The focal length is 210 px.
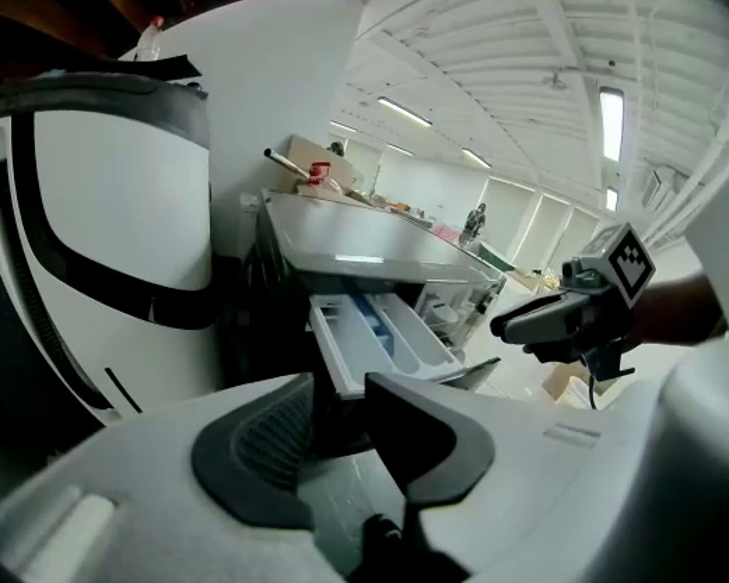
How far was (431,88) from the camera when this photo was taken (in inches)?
92.03

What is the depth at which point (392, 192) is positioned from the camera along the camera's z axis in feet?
19.932

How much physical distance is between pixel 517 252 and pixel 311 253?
6434 millimetres

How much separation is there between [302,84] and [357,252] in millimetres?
1588

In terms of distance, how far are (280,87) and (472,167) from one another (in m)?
5.828

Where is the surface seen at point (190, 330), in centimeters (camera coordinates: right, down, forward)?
(-35.7, 9.0, 35.4)

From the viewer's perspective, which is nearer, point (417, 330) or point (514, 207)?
point (417, 330)

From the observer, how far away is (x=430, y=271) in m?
0.376

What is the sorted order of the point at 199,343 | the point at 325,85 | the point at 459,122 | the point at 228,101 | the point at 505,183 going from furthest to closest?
the point at 505,183, the point at 459,122, the point at 325,85, the point at 228,101, the point at 199,343

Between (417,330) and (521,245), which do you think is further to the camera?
(521,245)

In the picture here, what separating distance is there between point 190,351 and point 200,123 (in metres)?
0.459

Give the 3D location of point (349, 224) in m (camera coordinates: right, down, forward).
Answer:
(-0.035, -0.161, 0.487)

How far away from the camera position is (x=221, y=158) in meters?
1.057

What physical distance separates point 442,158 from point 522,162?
2196 mm

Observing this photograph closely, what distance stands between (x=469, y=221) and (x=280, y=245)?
623.7 cm

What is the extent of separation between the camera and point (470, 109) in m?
2.574

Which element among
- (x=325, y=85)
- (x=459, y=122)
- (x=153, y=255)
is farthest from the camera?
(x=459, y=122)

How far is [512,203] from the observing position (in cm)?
494.2

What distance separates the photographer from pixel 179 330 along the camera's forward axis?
32.7 cm

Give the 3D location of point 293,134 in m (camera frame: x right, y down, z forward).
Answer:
(-0.495, -1.137, 1.233)

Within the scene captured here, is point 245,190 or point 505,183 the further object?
point 505,183

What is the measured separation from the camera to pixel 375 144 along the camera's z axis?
5339 mm

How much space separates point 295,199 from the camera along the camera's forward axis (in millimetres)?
577
